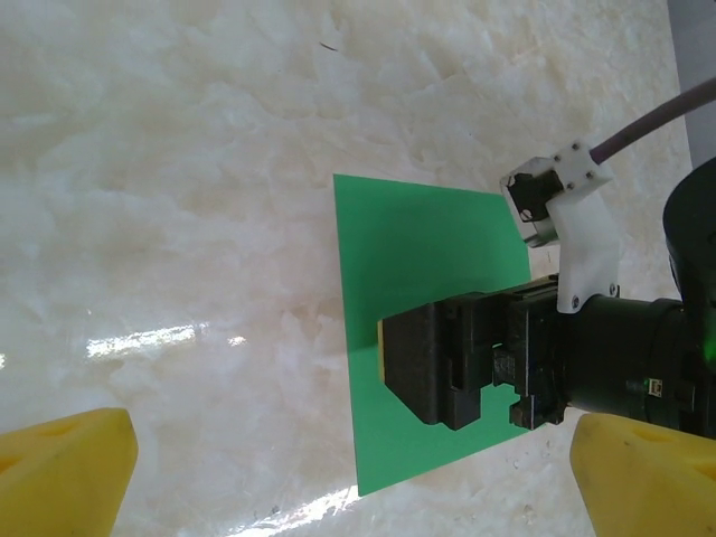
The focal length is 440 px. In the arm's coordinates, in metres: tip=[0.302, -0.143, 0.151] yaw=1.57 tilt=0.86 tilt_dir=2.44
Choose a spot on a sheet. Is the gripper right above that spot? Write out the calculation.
Sheet: at (420, 252)
Where the gripper would land: (174, 384)
Offset right in the image ≈ 0.154 m
Offset up in the image ≈ 0.081 m
Image right, in the arm's axes = (cos(yaw), sin(yaw)) = (cos(1.57), sin(1.57)) = (0.001, 1.000)
Image up, in the arm's axes = (-sin(yaw), cos(yaw)) = (-1.000, 0.001)
Move = offset right × image right + offset up × image up = 0.154 × (0.001, 1.000) + 0.081 × (-1.000, 0.001) = (-0.081, 0.154) m
Goal = tip + move = (0.302, -0.143) + (-0.081, 0.154) = (0.221, 0.011) m
Distance to move = √((-0.081)² + 0.154²) = 0.174 m
Lined up (within 0.02 m)? 0.174 ≥ 0.02, so no
